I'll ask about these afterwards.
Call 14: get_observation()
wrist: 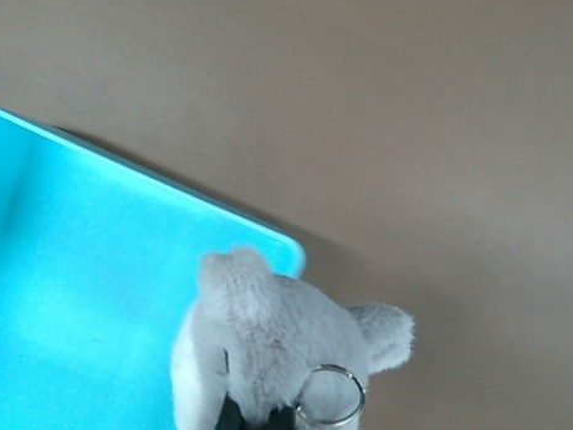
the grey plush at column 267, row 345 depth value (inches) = 5.6
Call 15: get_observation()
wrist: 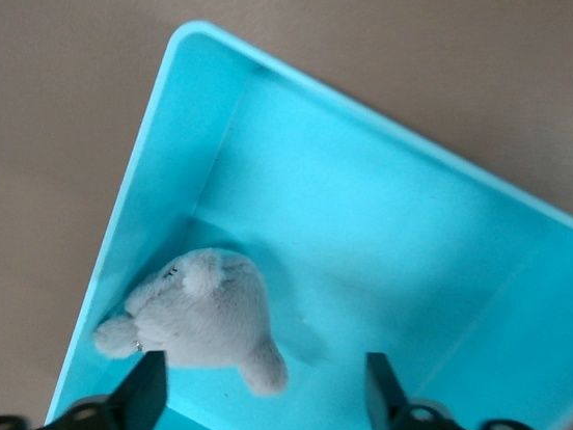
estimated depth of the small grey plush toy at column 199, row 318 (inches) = 9.5
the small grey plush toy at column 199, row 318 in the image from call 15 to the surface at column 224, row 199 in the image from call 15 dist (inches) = 3.5
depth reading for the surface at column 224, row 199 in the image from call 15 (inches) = 11.5
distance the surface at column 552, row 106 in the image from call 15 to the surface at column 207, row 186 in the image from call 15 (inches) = 8.9
